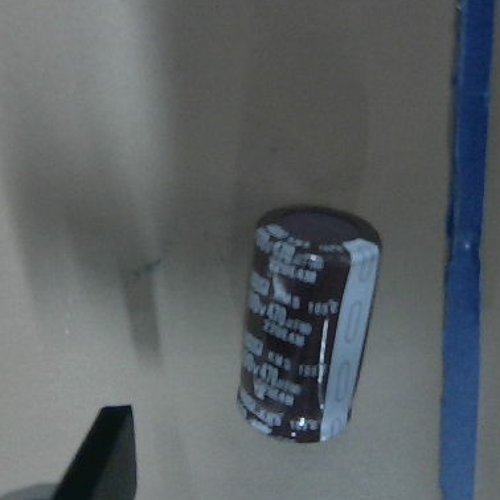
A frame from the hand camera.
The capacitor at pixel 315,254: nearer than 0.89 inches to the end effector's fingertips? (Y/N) N
